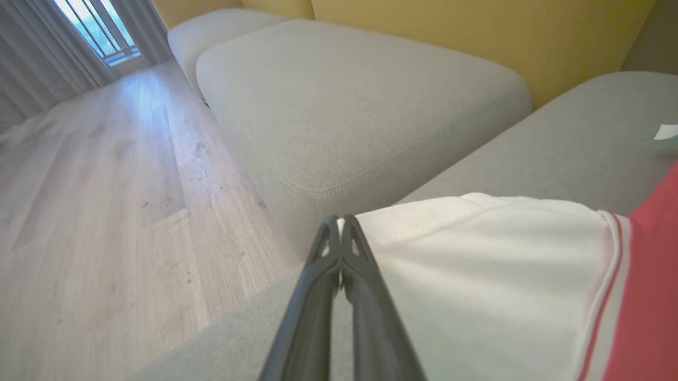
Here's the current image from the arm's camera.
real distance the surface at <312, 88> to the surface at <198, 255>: 59 centimeters
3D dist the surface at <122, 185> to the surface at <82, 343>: 72 centimeters
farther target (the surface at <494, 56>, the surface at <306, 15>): the surface at <306, 15>
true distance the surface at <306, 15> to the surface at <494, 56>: 102 centimeters
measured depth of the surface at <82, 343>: 64 centimeters
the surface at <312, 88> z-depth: 55 centimeters
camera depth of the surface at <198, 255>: 77 centimeters
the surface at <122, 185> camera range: 113 centimeters
